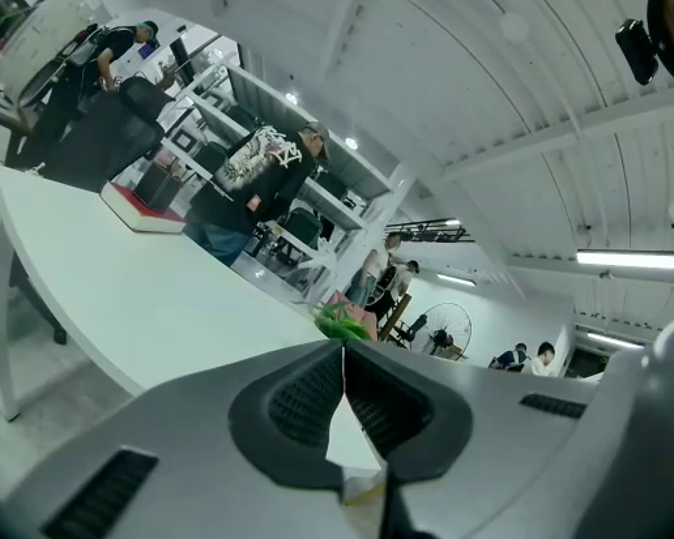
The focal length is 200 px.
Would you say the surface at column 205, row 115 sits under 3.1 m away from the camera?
yes
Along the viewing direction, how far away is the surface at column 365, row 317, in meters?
approx. 2.16 m
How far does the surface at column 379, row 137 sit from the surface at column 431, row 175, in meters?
approx. 0.86 m
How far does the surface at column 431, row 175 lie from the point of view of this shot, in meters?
approx. 2.27 m
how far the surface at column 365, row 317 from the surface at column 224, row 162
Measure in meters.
approx. 2.03 m
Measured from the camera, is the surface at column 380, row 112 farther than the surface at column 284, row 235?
yes
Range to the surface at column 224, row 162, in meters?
approx. 1.37 m
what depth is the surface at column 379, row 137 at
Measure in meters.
approx. 2.13 m
